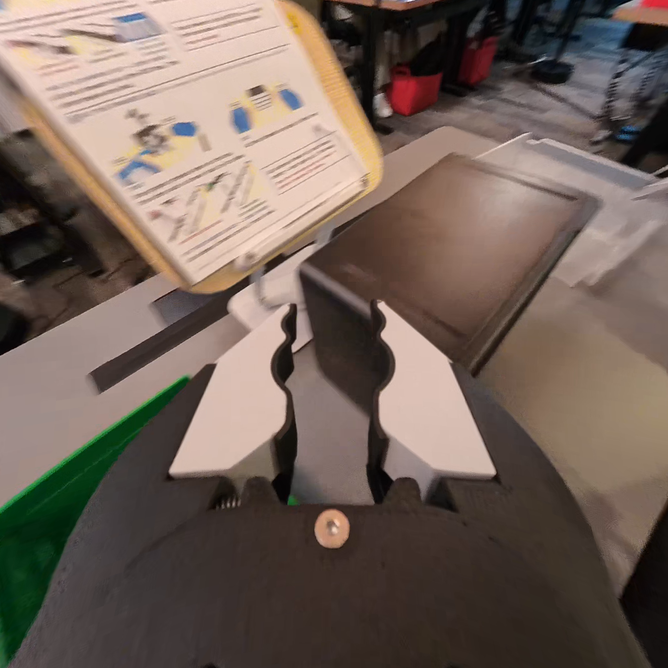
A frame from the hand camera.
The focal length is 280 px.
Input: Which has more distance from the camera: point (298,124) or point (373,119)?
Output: point (373,119)
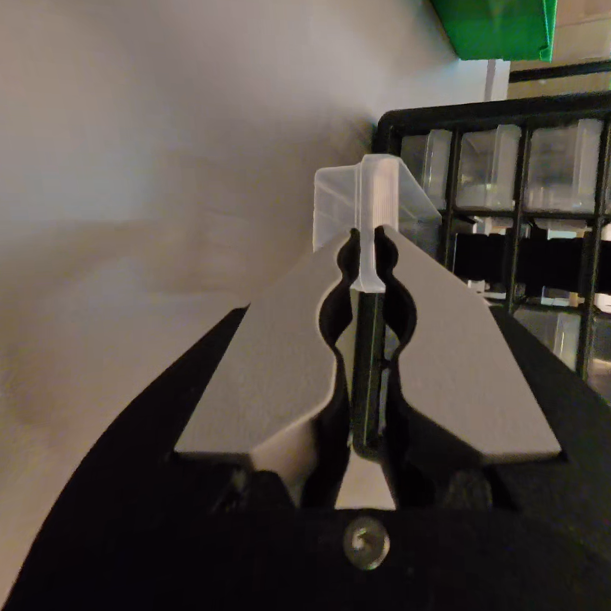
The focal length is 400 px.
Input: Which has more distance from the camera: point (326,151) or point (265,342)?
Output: point (326,151)
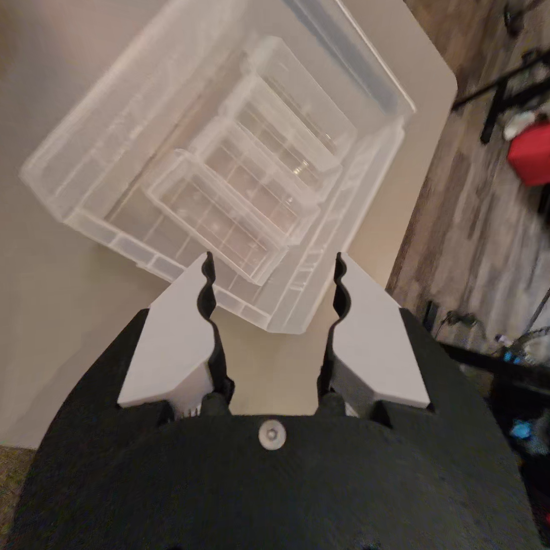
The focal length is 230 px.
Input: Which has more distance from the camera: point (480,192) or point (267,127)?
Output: point (480,192)
